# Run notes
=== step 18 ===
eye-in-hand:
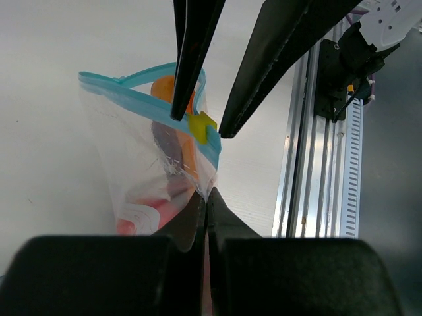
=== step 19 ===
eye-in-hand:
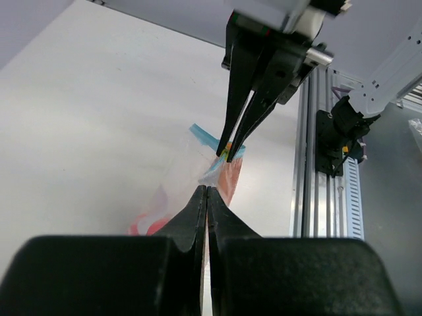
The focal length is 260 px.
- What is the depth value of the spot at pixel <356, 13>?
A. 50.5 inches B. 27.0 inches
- B. 27.0 inches
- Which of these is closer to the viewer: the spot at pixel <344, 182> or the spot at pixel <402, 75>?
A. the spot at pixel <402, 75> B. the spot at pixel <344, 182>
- A. the spot at pixel <402, 75>
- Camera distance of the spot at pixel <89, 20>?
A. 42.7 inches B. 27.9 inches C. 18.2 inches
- B. 27.9 inches
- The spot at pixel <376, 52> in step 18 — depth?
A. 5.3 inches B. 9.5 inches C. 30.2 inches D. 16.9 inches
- D. 16.9 inches
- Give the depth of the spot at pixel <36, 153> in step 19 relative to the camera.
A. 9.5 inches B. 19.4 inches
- B. 19.4 inches
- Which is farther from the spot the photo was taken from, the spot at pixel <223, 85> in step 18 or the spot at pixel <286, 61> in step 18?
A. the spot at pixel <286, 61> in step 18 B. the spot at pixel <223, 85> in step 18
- B. the spot at pixel <223, 85> in step 18
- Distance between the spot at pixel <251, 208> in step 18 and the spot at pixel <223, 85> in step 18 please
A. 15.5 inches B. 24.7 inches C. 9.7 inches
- C. 9.7 inches
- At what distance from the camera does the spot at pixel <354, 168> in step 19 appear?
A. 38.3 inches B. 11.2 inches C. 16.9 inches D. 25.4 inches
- D. 25.4 inches
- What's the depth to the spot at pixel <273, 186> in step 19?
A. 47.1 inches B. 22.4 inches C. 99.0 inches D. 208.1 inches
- B. 22.4 inches
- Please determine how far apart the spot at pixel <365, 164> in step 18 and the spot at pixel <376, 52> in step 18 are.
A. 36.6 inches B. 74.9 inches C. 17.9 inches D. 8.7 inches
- D. 8.7 inches
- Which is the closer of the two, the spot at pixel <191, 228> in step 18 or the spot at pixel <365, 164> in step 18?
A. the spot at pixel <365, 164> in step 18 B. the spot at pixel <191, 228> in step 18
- B. the spot at pixel <191, 228> in step 18
